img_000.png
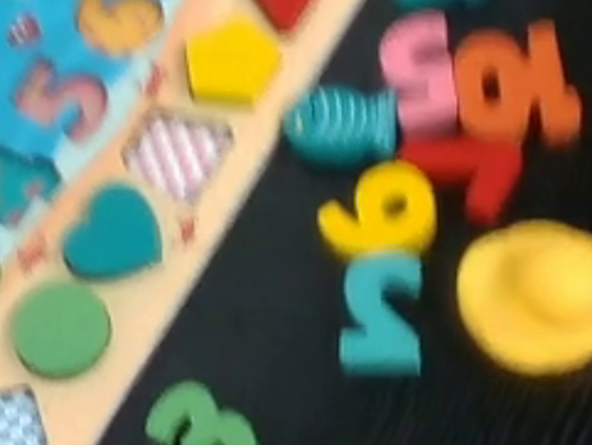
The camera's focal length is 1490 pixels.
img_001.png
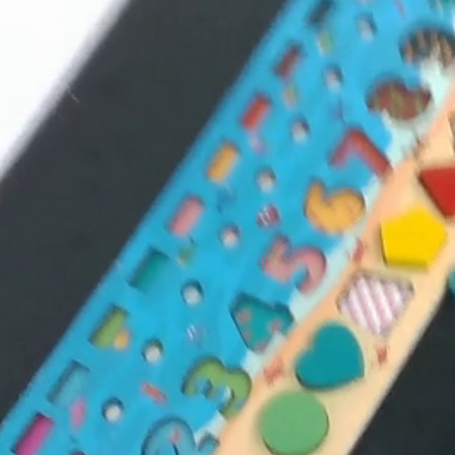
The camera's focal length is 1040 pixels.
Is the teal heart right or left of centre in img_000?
Left.

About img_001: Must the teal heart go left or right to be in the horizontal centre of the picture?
Left.

